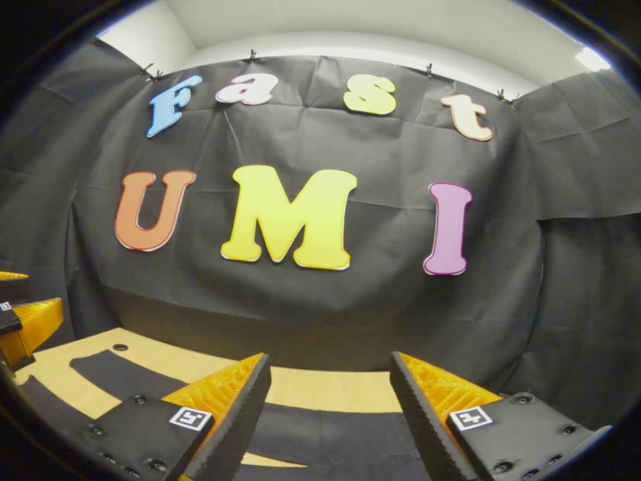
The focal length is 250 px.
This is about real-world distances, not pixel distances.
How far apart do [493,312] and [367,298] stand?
0.48 m

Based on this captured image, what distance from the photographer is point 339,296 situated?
25.00 inches

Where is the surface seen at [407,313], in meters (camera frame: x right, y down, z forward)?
(0.254, 0.239, 0.648)

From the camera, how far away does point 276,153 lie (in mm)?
708

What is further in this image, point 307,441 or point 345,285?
point 345,285

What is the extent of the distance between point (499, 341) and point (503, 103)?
1189 millimetres

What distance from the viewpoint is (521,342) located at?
61.6 centimetres

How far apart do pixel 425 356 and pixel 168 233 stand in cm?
93.0

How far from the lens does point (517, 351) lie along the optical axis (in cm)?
61.2

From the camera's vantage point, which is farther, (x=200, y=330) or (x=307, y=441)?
(x=200, y=330)

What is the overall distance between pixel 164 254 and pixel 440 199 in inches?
34.83

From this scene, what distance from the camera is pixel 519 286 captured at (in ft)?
2.13

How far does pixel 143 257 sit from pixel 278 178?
51.6 centimetres

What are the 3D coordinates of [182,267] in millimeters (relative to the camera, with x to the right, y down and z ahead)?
(-425, 88, 658)

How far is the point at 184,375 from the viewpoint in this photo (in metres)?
0.50

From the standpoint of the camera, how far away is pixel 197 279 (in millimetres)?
657

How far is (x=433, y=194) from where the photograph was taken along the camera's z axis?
0.69 m

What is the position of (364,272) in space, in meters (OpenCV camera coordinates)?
(0.121, 0.098, 0.646)

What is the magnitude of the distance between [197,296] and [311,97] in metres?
0.87

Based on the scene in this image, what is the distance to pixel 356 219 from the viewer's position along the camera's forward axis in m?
0.68

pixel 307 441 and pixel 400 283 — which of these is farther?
pixel 400 283
